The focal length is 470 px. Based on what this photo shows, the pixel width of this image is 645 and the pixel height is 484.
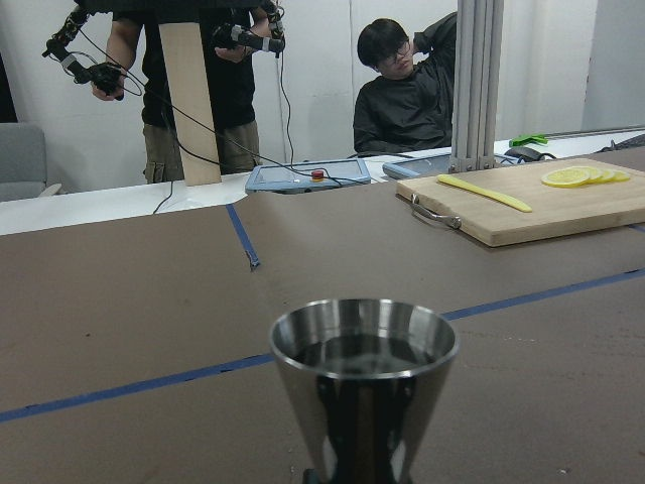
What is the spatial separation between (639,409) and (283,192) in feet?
2.95

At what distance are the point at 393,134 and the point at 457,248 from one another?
5.074 feet

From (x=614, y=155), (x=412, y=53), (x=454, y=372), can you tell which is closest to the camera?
(x=454, y=372)

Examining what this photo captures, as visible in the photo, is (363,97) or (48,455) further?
(363,97)

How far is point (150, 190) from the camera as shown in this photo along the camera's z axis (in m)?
1.24

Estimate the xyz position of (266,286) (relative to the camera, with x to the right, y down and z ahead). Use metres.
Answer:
(-0.051, 0.038, 0.424)

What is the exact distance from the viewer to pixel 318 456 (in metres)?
0.18

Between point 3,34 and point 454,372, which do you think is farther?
point 3,34

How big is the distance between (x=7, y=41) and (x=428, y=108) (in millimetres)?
1897

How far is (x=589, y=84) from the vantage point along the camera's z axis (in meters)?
2.30

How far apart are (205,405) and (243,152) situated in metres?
1.44

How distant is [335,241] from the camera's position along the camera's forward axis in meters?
0.52

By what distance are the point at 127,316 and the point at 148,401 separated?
0.406 feet

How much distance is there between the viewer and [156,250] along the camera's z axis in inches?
20.70

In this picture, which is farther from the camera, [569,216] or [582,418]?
[569,216]

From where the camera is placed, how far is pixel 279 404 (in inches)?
10.90

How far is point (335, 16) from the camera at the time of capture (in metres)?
2.47

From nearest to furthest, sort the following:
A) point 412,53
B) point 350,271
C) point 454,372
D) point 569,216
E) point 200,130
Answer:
point 454,372
point 350,271
point 569,216
point 200,130
point 412,53

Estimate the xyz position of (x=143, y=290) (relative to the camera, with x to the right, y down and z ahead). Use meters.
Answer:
(-0.166, 0.043, 0.434)

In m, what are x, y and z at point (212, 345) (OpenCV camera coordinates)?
(-0.081, 0.073, 0.340)

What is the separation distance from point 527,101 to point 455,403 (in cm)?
276.2

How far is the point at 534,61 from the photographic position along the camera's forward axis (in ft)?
8.39

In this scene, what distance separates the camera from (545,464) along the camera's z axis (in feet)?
0.74
